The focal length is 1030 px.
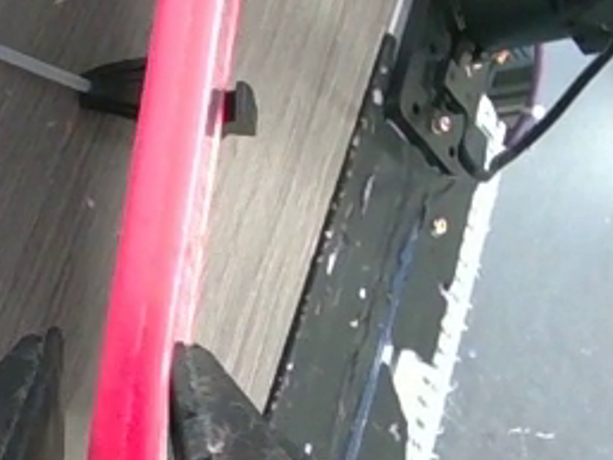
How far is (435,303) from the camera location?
57.4 centimetres

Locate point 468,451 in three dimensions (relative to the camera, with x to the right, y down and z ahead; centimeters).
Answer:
(8.6, 12.3, 59.2)

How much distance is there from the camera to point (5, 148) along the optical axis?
0.350 m

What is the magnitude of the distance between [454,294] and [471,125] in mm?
94

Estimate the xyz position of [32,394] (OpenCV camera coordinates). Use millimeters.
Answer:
(-31, 18, 112)

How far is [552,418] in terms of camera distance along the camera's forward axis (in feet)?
2.229

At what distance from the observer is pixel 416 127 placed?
55.2 centimetres

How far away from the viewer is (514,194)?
0.658m

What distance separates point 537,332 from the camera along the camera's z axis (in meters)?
0.672

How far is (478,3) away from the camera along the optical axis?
57.9 cm

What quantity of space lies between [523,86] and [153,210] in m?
0.562

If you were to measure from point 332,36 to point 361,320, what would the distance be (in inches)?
5.51

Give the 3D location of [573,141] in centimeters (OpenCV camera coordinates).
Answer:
(17.5, -5.9, 73.6)

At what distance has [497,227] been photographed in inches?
25.17

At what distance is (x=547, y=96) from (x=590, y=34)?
142 mm

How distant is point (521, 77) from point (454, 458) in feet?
0.772

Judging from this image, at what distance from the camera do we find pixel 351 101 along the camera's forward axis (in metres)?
0.528
